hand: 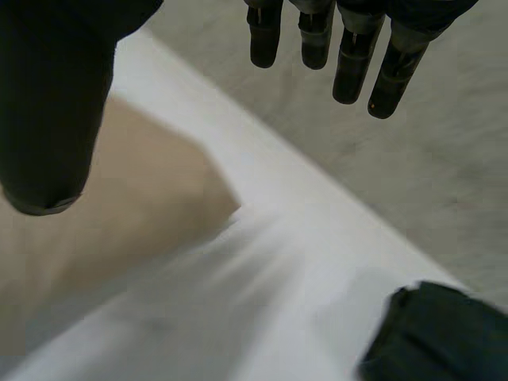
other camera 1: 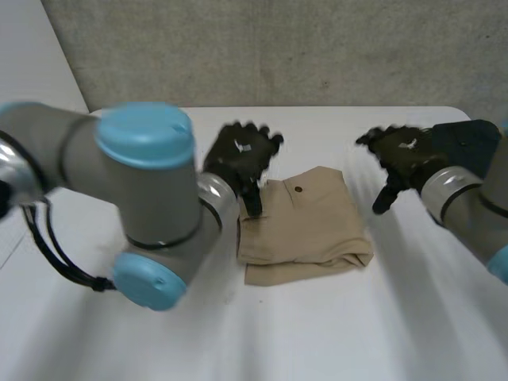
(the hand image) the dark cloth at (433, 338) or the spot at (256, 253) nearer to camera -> the dark cloth at (433, 338)
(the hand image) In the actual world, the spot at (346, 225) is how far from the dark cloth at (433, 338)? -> ~24.2 cm
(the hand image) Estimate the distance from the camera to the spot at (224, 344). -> ~21.5 cm
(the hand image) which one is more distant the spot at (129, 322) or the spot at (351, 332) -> the spot at (351, 332)
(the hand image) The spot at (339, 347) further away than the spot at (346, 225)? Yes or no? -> no
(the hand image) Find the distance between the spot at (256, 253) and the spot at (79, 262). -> ~16.0 cm
